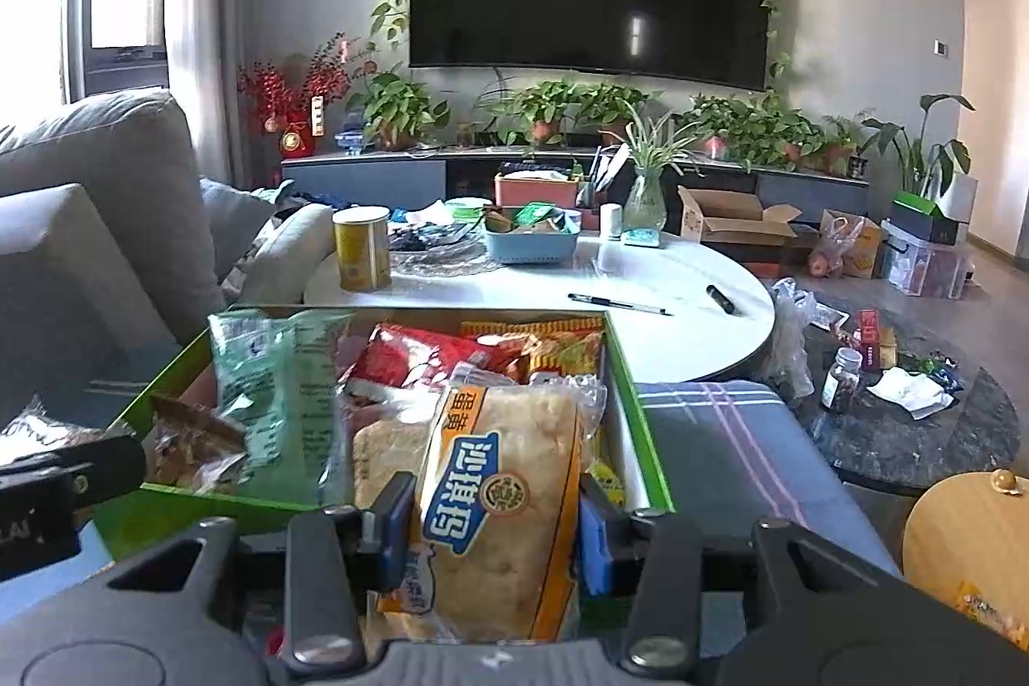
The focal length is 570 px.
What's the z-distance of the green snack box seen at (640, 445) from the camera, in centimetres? ~25.9 centimetres
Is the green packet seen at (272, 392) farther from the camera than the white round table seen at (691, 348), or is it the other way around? the white round table
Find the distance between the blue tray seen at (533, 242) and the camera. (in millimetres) ~917 millimetres
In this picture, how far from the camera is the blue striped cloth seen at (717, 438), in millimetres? ~354 millimetres
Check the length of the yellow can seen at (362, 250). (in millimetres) ~130 millimetres
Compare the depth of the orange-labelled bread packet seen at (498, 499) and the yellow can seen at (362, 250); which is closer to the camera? the orange-labelled bread packet
